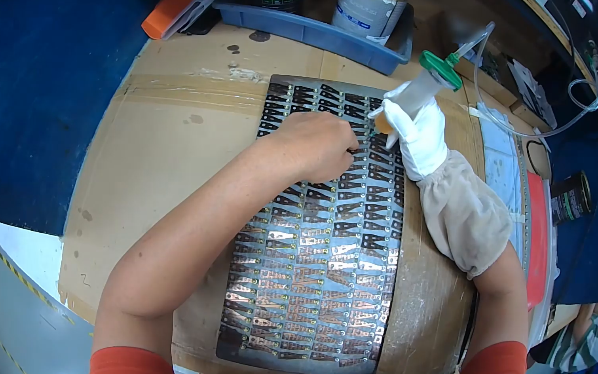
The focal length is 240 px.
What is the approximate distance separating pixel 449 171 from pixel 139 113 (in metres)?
0.444

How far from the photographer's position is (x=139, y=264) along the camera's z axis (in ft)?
0.489

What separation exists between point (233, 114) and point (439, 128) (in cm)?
27.4

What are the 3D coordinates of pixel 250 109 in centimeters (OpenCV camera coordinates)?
(-7.0, -11.3, 33.8)

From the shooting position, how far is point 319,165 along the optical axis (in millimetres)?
202

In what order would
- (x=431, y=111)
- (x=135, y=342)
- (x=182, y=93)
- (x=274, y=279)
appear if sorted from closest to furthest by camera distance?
(x=135, y=342), (x=431, y=111), (x=274, y=279), (x=182, y=93)

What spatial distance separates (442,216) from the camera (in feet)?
0.839

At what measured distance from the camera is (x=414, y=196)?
11.42 inches

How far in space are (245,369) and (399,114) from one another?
1.173 feet

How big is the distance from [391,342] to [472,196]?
200 millimetres

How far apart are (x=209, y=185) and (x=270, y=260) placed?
128mm

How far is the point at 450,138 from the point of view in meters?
0.314

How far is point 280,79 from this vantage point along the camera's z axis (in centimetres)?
34.0

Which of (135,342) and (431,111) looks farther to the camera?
(431,111)

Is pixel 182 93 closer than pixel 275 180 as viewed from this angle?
No

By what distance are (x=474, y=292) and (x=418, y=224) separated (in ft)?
0.478

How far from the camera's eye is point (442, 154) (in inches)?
9.51

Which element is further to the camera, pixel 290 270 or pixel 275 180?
pixel 290 270

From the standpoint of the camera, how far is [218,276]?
11.01 inches

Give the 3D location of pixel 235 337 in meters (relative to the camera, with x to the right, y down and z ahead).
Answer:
(-0.070, 0.177, 0.238)

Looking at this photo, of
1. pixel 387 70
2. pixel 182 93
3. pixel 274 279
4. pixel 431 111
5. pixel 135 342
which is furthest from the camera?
pixel 387 70

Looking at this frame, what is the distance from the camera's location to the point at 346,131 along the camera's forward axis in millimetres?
228

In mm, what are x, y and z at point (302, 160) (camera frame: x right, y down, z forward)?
(3, -21, 191)
